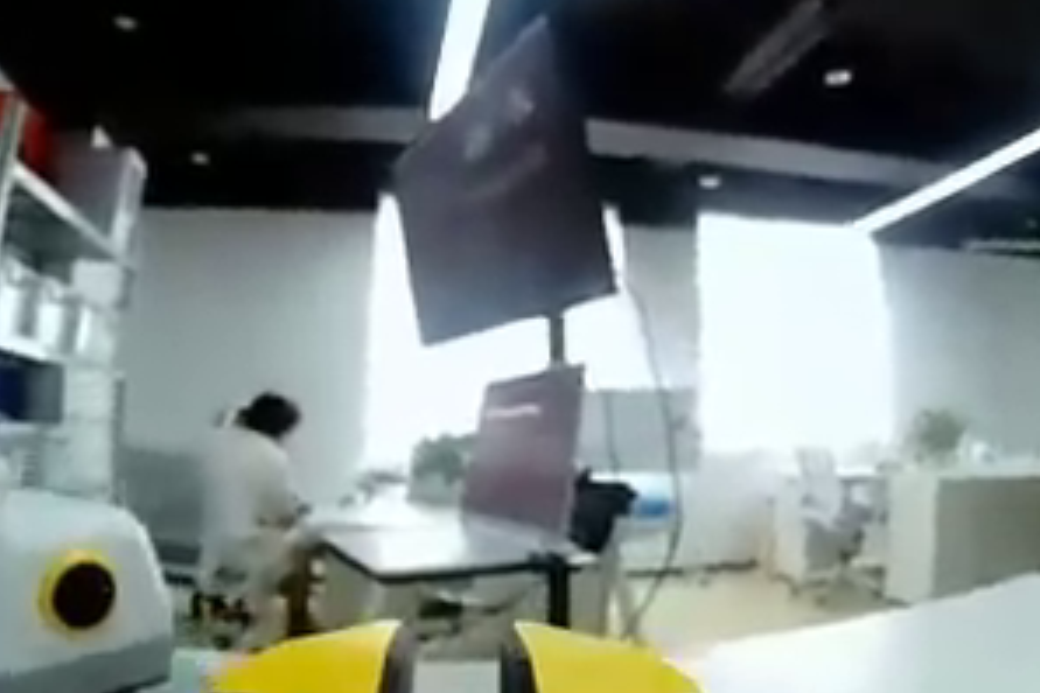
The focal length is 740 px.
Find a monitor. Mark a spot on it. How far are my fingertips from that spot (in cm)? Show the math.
Where the fingertips would meet: pixel (511, 596), depth ≈ 12.8 cm
Monitor: pixel (498, 211), depth ≈ 103.1 cm
Ahead = object depth - fingertip depth = 103.1 - 12.8 = 90.3 cm
Right of the fingertips ≈ 5.7 cm
Down from the fingertips ≈ -17.1 cm
Straight-line distance = sqrt(ahead^2 + right^2 + down^2) = sqrt(90.3^2 + 5.7^2 + (-17.1)^2) = 92.1 cm
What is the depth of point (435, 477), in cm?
308.4
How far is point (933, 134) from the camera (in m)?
3.977
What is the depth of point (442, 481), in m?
3.057
